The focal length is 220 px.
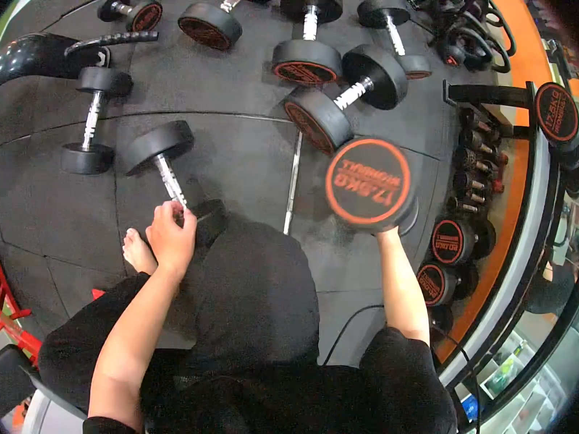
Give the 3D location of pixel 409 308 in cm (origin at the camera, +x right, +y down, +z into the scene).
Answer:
(23.3, 17.4, 35.8)

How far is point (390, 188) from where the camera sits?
0.33 meters

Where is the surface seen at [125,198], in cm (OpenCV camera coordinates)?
(-46.1, -5.3, 50.4)

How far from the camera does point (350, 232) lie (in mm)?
652

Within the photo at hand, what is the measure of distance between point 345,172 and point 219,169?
30.9 cm

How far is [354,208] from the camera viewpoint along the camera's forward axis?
14.29 inches

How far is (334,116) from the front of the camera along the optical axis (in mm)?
373

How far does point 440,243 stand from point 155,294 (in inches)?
34.32

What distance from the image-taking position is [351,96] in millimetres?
432

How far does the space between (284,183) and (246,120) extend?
19.0 centimetres

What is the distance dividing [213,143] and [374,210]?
409 millimetres

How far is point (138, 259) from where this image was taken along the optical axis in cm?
51.3

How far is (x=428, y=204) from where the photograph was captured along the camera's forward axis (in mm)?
683

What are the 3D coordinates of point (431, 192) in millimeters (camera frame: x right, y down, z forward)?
(501, -86, 666)

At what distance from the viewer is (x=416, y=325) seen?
330 mm

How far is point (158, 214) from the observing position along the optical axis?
1.266ft
